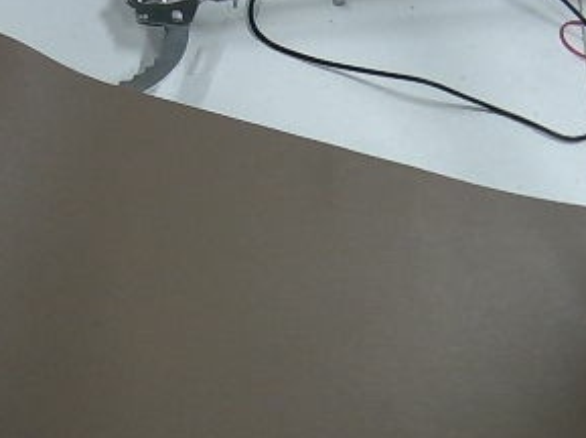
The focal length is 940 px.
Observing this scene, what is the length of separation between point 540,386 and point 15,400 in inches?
7.78

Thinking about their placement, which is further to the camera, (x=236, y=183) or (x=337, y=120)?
(x=337, y=120)

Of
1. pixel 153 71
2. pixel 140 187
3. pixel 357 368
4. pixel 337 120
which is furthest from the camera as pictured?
pixel 337 120

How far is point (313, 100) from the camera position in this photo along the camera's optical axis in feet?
1.927

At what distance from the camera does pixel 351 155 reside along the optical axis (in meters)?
0.416

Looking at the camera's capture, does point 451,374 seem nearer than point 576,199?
Yes

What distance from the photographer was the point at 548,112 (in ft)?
2.109

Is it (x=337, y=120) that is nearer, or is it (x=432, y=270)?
(x=432, y=270)

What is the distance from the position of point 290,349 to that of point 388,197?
9.2 centimetres

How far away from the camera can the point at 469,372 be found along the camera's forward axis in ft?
1.192

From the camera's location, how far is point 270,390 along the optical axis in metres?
0.336

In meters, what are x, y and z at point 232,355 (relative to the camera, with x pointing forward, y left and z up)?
(0.340, 0.022, -0.050)

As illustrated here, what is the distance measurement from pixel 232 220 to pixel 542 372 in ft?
0.453

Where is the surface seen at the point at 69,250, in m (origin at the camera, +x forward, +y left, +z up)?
(0.349, 0.082, -0.012)

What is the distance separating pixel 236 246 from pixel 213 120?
6.5cm

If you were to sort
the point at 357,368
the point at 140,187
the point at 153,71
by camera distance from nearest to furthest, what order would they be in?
1. the point at 357,368
2. the point at 140,187
3. the point at 153,71

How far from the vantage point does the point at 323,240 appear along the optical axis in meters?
0.384

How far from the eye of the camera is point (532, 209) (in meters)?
0.425

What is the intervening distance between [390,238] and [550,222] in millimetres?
81

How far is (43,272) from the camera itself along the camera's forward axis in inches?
13.40

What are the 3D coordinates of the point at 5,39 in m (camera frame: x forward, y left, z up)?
(0.400, 0.120, 0.075)

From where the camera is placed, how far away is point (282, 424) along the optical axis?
329mm

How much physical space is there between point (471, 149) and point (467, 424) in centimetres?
28.3
